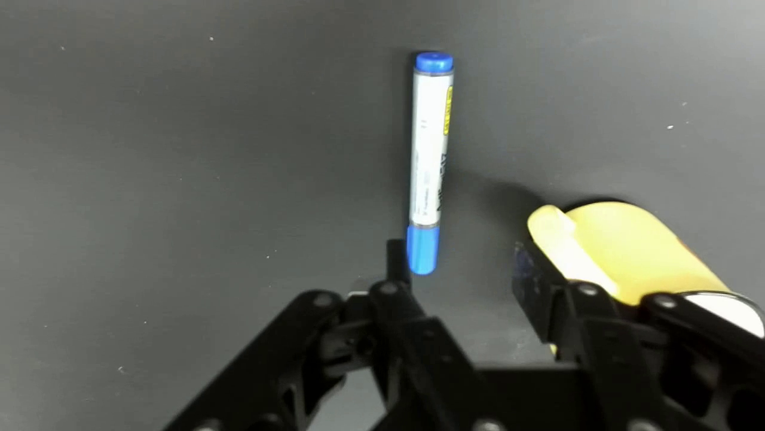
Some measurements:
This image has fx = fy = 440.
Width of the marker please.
About 2.0 centimeters.
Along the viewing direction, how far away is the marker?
I'd say 23.4 centimeters.
